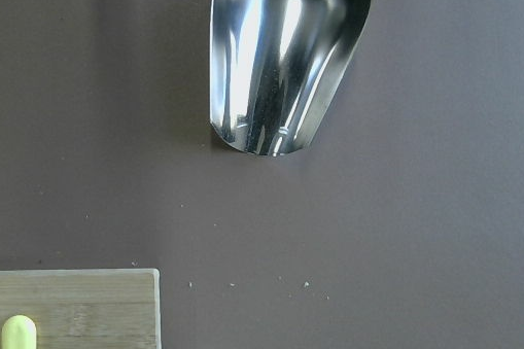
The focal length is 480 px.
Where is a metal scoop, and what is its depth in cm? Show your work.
Location: (291, 4)
Edges: (211, 50), (353, 50)
Span in pixels = 353 - 211 = 142 px
Real span ≈ 9.2 cm
Depth = focal length × real span / span in pixels = 480 × 9.2 / 142 = 31.1 cm
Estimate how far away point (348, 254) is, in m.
0.335
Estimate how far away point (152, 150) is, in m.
0.336
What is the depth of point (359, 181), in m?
0.334
